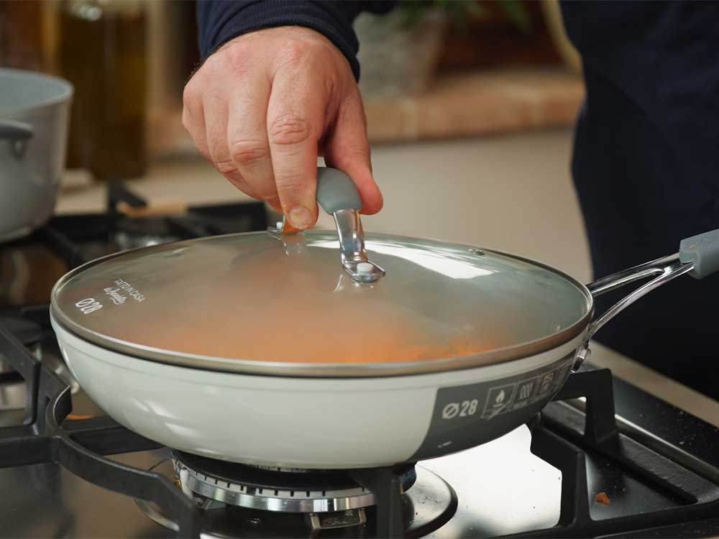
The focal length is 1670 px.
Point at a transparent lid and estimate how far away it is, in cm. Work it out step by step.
Pixel: (319, 304)
Edges: (52, 304), (587, 308)
Apparent span = √((587 − 52)² + (308 − 304)²) = 535 px
Real span ≈ 28.1 cm
Distance = focal length × real span / apparent span = 1670 × 28.1 / 535 = 87.7 cm
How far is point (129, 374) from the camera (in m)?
0.836
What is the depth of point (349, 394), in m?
0.806
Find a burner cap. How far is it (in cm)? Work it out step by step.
Pixel: (277, 486)
Edges: (177, 475), (406, 490)
Apparent span = √((406 − 177)² + (490 − 475)²) = 229 px
Real span ≈ 12.1 cm
Distance = focal length × real span / apparent span = 1670 × 12.1 / 229 = 88.2 cm
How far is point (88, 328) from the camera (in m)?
0.857
